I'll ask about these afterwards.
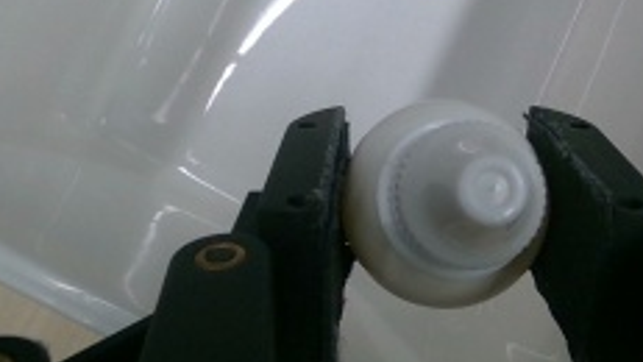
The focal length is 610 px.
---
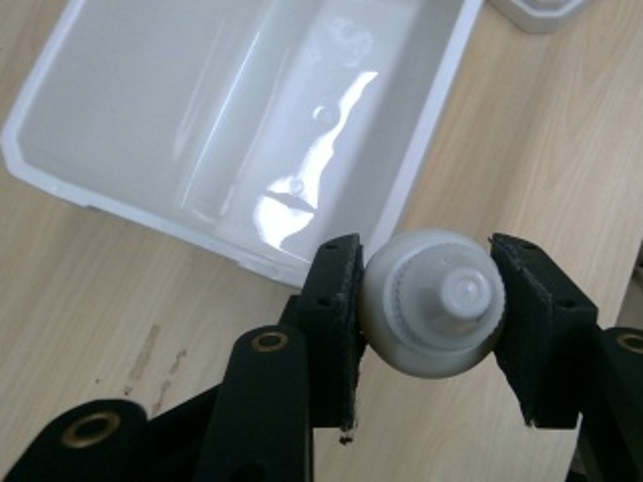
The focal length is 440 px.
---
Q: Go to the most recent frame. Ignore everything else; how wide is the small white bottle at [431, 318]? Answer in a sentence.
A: The width across the small white bottle at [431, 318] works out to 2.8cm.
